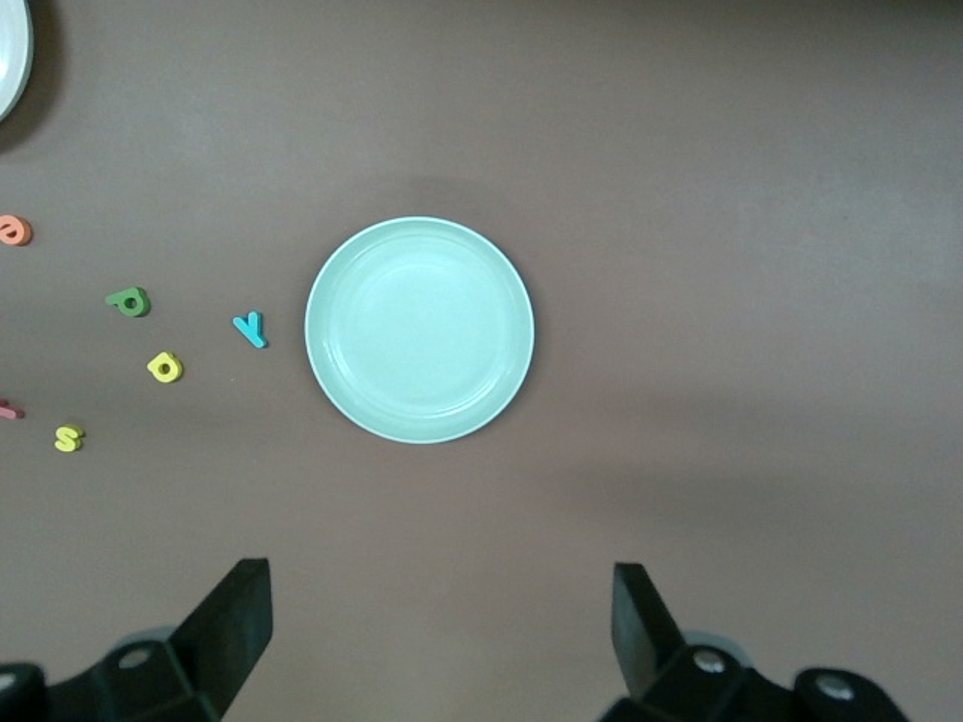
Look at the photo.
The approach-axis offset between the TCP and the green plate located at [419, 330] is 37 cm.
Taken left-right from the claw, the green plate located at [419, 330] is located 5 cm left.
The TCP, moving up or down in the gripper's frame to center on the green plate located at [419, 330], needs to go 5 cm up.
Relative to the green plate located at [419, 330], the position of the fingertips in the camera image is lower.
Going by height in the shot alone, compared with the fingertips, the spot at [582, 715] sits lower.
